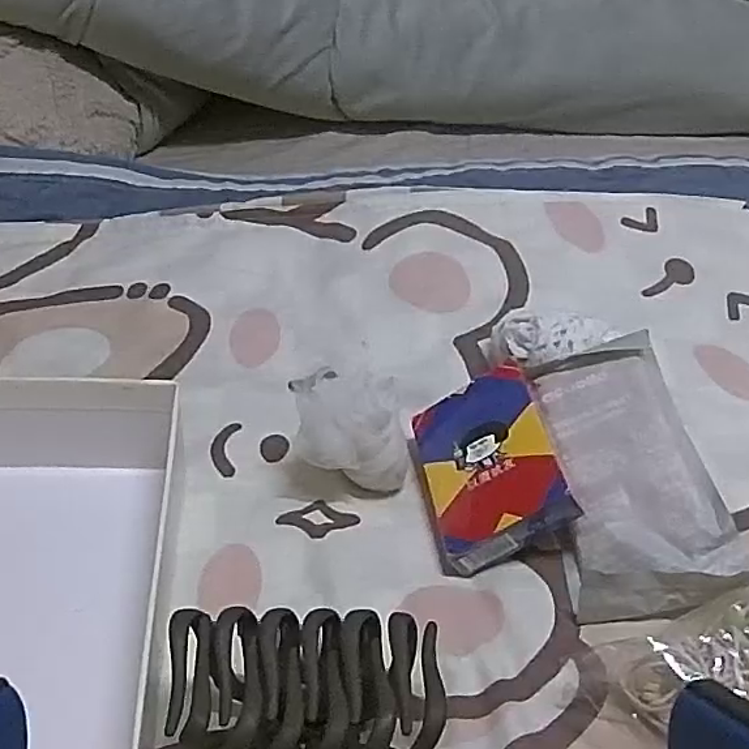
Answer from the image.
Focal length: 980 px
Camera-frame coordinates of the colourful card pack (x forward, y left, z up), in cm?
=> (42.3, -6.1, -0.8)
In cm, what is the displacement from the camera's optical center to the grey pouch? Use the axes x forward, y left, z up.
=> (40.4, -13.0, -1.6)
